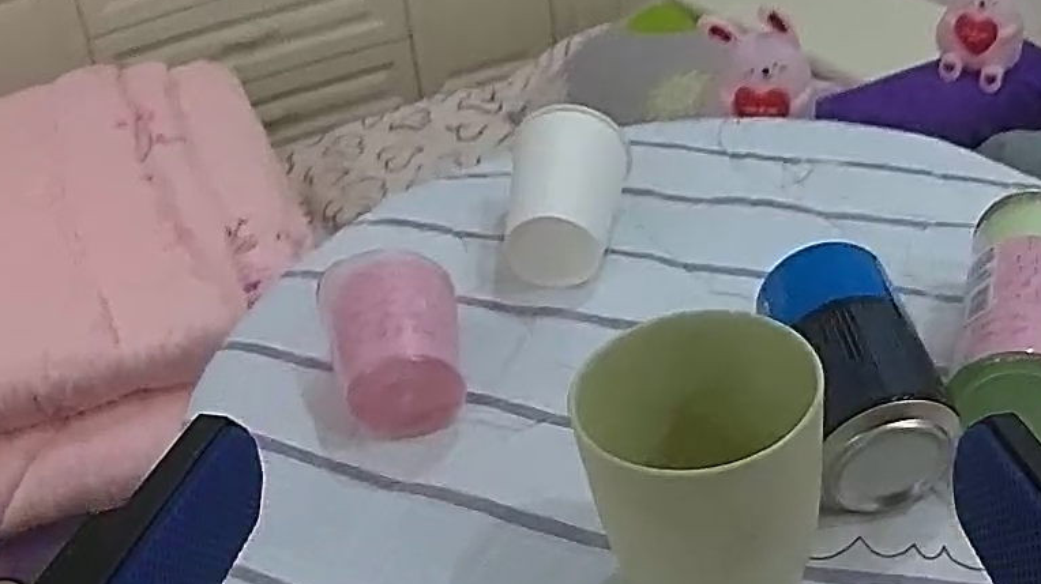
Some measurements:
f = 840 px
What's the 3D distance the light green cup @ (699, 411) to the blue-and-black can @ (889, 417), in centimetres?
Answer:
6.9 cm
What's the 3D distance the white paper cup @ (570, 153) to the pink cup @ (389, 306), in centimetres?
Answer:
14.6 cm
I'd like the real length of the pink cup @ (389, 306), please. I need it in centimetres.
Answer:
8.6 cm
